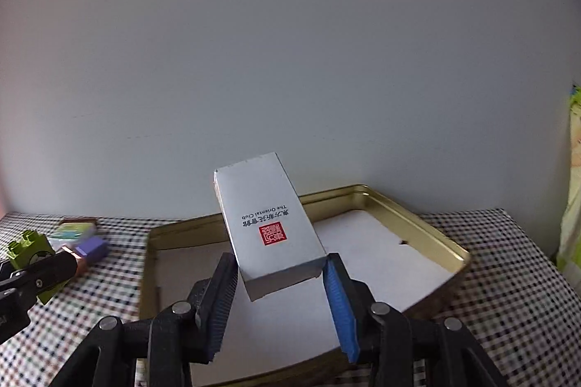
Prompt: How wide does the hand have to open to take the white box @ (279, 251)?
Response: 3.7 cm

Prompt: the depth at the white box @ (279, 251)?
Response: 11.1 cm

